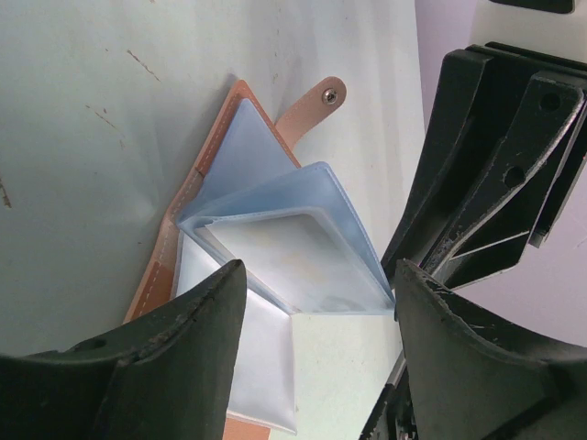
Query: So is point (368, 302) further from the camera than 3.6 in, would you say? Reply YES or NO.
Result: YES
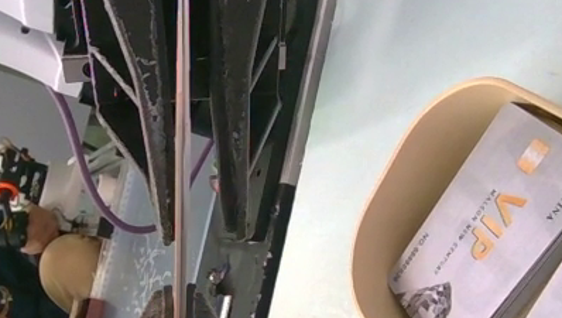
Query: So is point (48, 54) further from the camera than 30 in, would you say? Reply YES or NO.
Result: NO
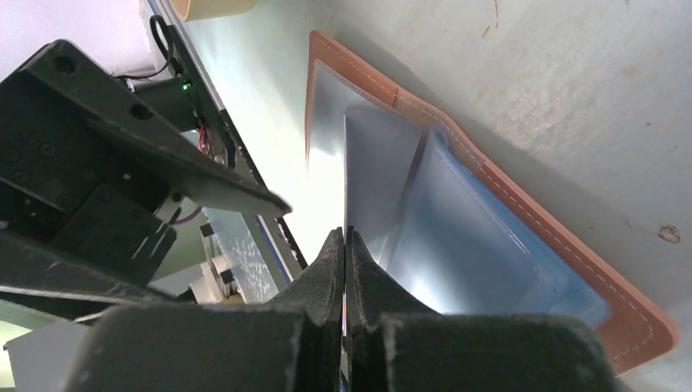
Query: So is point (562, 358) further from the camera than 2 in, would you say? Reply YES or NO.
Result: NO
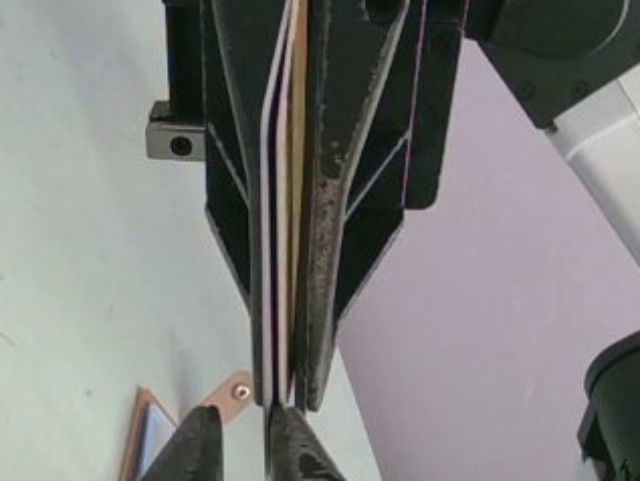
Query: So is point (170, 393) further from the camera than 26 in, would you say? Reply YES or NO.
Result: NO
